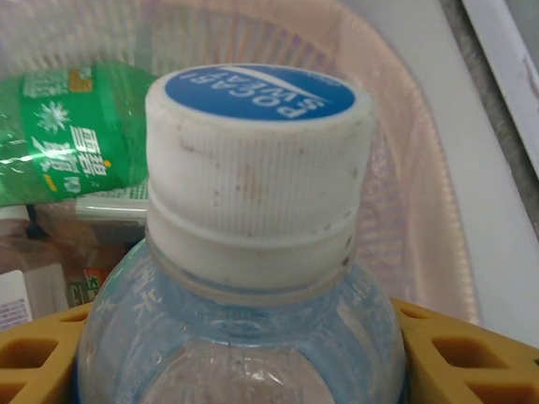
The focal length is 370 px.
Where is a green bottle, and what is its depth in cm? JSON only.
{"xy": [57, 135], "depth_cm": 14.6}
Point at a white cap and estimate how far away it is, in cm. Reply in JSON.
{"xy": [259, 147], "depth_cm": 4.9}
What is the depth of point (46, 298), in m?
0.216
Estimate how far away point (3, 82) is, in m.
0.154
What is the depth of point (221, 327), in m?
0.058
